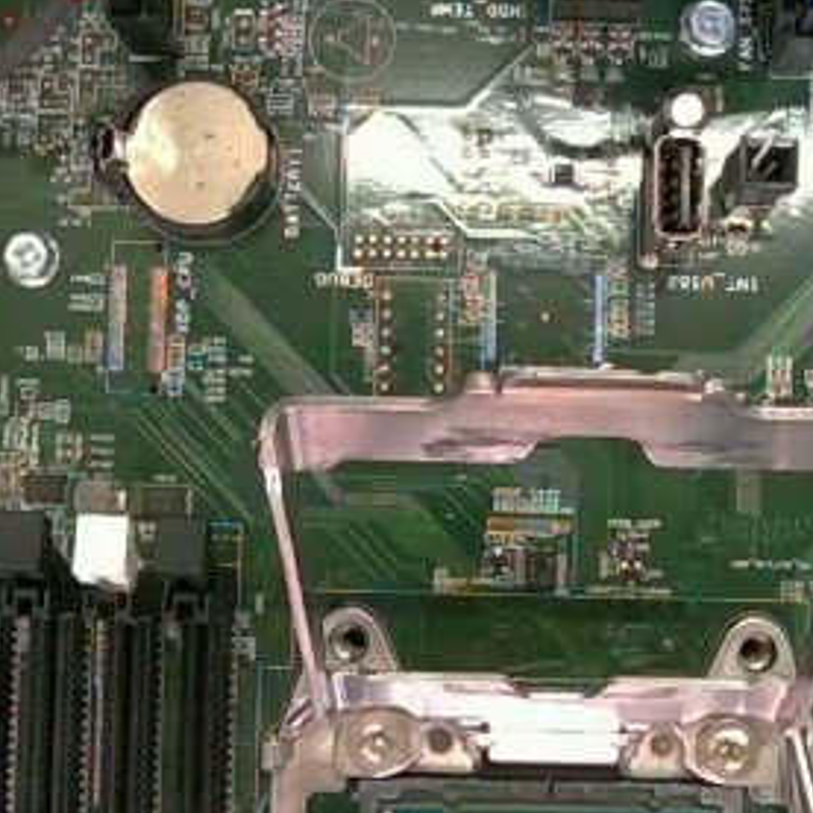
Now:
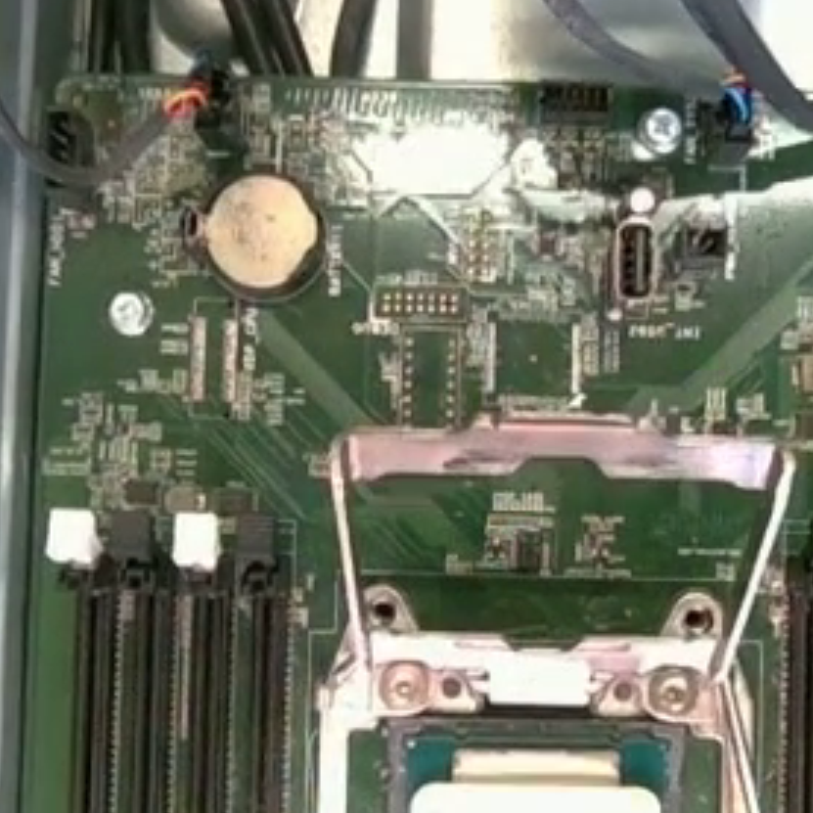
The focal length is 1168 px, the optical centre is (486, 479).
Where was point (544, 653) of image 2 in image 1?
[560, 697]
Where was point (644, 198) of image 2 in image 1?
[689, 107]
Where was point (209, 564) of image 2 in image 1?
[123, 581]
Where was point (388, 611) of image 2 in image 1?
[360, 642]
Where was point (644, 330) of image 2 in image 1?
[687, 280]
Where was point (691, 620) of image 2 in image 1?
[748, 653]
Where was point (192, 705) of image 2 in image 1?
[105, 764]
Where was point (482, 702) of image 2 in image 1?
[480, 760]
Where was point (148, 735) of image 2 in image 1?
[49, 801]
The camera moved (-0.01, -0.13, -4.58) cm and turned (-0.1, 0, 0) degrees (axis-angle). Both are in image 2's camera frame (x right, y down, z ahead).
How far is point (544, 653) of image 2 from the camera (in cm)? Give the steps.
In image 1: (560, 697)
Lens distortion: small
With the camera's turn undone = (560, 697) rotated by (0.1, 0, 0) degrees = (560, 695)
Disparity in y = 695 - 653 = 42 px
Pixels from centre = 695 - 479 = 216 px
Depth = (focal length · move down - pixels from centre · move ahead) / disparity = (1168 · (-0.13) - 216 · (-4.58)) / 42 = (-151.84 - (-989.28)) / 42 = 837.44 / 42 = 19.9 cm
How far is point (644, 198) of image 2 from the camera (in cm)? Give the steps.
In image 1: (689, 107)
Lens distortion: small
With the camera's turn undone = (689, 107) rotated by (0.1, 0, 0) degrees = (689, 105)
Disparity in y = 105 - 198 = -93 px
Pixels from centre = 105 - 479 = -374 px
Depth = (focal length · move down - pixels from centre · move ahead) / disparity = (1168 · (-0.13) - (-374) · (-4.58)) / (-93) = (-151.84 - 1712.92) / (-93) = -1864.76 / (-93) = 20.1 cm
